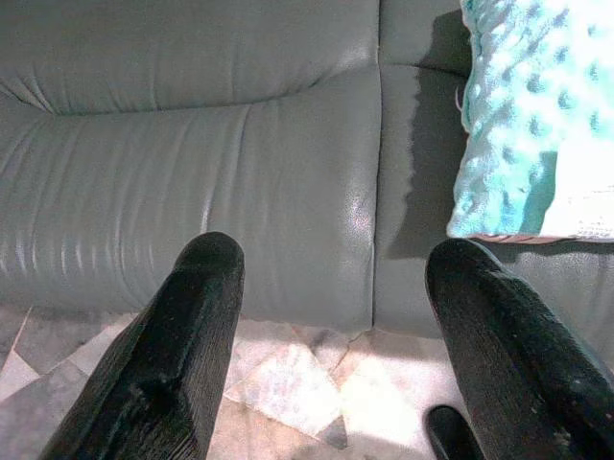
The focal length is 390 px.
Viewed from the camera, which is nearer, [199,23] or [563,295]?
[563,295]

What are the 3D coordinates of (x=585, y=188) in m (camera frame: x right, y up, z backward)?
(0.161, 0.026, -0.227)

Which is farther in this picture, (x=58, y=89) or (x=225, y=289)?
(x=58, y=89)

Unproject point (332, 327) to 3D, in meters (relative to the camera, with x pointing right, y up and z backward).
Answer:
(0.019, -0.091, -0.368)

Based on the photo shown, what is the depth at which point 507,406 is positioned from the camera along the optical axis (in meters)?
0.065

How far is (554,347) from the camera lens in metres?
0.060

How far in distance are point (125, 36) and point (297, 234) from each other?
334mm

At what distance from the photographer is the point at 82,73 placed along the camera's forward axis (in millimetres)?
449

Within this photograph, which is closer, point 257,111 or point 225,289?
point 225,289

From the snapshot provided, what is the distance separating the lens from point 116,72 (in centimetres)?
44.1

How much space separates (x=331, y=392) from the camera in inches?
28.03

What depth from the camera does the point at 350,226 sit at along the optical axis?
32.9 centimetres

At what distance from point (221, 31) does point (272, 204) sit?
23.0 centimetres

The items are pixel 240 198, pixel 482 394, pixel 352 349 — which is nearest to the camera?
pixel 482 394

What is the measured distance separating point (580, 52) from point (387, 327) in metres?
0.250

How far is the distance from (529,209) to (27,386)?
3.351 ft

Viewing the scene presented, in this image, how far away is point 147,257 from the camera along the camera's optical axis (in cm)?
36.9

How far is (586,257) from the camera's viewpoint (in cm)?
28.5

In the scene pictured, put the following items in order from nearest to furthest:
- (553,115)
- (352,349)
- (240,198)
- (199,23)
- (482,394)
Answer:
(482,394)
(553,115)
(240,198)
(199,23)
(352,349)

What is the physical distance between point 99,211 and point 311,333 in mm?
472

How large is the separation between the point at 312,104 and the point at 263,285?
18.2cm

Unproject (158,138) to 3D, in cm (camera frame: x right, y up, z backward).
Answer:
(-15.9, 9.6, -39.9)

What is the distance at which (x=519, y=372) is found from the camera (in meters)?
0.061
